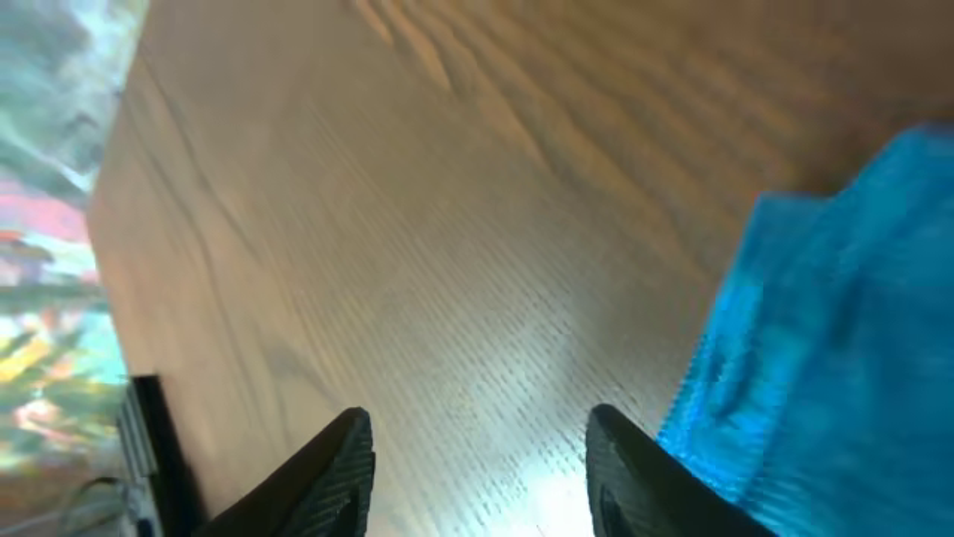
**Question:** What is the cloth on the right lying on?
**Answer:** The cloth is lying on a wooden surface.

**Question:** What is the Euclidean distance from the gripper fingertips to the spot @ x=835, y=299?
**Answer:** 11.8 centimeters.

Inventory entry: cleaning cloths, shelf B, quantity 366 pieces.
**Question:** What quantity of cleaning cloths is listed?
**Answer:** The listed quantity is 366 pieces.

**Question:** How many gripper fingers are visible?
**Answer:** There are two gripper fingers visible.

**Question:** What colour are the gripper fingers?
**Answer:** The gripper fingers are black.

